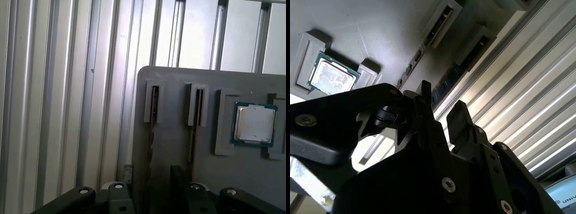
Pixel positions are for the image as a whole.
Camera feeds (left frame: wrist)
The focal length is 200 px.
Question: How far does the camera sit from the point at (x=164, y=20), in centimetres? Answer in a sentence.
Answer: The camera sees the point at (x=164, y=20) at a depth of 19.1 centimetres.

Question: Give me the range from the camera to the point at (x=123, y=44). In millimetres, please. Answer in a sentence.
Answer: The point at (x=123, y=44) lies at roughly 194 millimetres from the camera.

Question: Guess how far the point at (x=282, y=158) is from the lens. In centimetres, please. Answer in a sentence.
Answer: From the viewpoint of this photo, the point at (x=282, y=158) is 17.9 centimetres away.

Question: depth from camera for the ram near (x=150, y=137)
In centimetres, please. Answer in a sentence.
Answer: From the viewpoint of this photo, the ram near (x=150, y=137) is 18.7 centimetres away.

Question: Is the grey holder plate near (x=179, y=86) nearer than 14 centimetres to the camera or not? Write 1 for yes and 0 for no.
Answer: 0

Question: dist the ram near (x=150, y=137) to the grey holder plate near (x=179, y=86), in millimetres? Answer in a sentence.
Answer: Taking depth into account, the ram near (x=150, y=137) and the grey holder plate near (x=179, y=86) are 53 millimetres apart.

